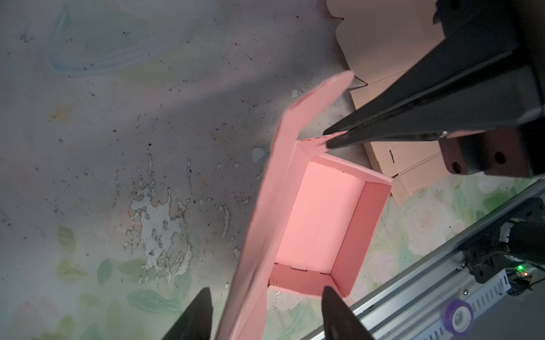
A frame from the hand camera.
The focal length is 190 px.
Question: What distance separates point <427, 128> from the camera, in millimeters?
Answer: 89 mm

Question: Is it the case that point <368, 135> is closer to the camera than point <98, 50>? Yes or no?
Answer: yes

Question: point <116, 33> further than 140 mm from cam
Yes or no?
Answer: yes

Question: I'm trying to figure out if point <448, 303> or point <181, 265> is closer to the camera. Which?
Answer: point <181, 265>

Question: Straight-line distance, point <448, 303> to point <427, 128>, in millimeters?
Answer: 393 mm

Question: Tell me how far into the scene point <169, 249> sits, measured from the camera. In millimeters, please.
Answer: 241 mm

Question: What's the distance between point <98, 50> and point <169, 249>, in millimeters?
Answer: 242 mm

